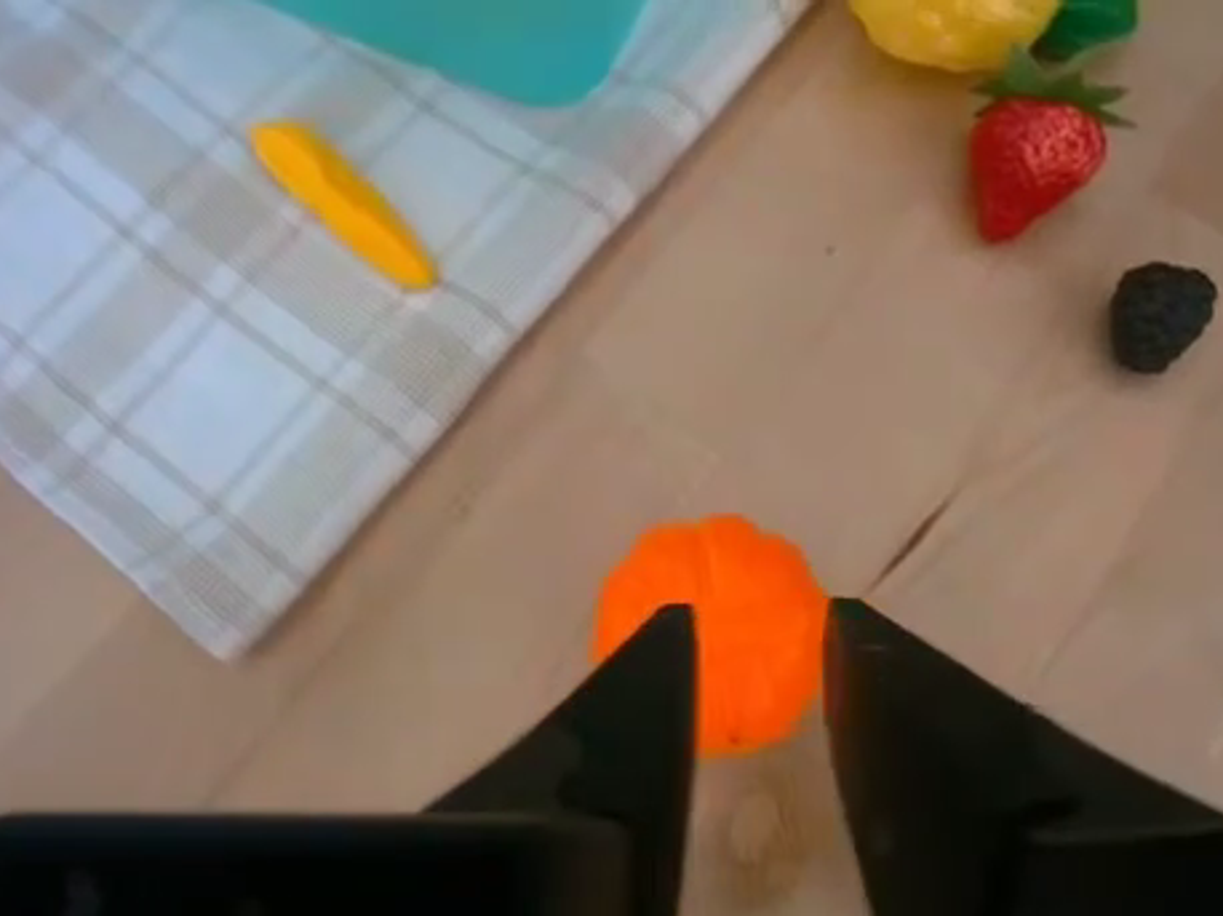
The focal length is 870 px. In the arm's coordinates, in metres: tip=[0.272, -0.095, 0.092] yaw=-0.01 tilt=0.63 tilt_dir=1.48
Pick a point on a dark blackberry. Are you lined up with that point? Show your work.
Dark blackberry: pixel (1165, 316)
Going straight down, the gripper lands at: (680, 682)
Error right in the picture ≈ 0.118 m
Error up in the picture ≈ 0.086 m
Picture right, in the arm's axes = (cos(yaw), sin(yaw)) = (cos(-0.01), sin(-0.01)) = (1.000, -0.010)
Picture up, in the arm's axes = (-sin(yaw), cos(yaw)) = (0.010, 1.000)
Move = error right × picture right + error up × picture up = 0.118 × (1.000, -0.010) + 0.086 × (0.010, 1.000) = (0.119, 0.085) m
Target = tip + move = (0.272, -0.095) + (0.119, 0.085) = (0.391, -0.010) m
Length of the move = √(0.119² + 0.085²) = 0.146 m
Lined up (within 0.02 m)? 0.146 ≥ 0.02, so no
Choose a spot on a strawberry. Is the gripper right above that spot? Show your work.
Strawberry: pixel (1032, 153)
Going straight down, the gripper lands at: (680, 682)
Error right in the picture ≈ 0.086 m
Error up in the picture ≈ 0.126 m
Picture right, in the arm's axes = (cos(yaw), sin(yaw)) = (cos(-0.01), sin(-0.01)) = (1.000, -0.010)
Picture up, in the arm's axes = (-sin(yaw), cos(yaw)) = (0.010, 1.000)
Move = error right × picture right + error up × picture up = 0.086 × (1.000, -0.010) + 0.126 × (0.010, 1.000) = (0.087, 0.125) m
Target = tip + move = (0.272, -0.095) + (0.087, 0.125) = (0.359, 0.030) m
Length of the move = √(0.087² + 0.125²) = 0.152 m
Lined up (within 0.02 m)? 0.152 ≥ 0.02, so no
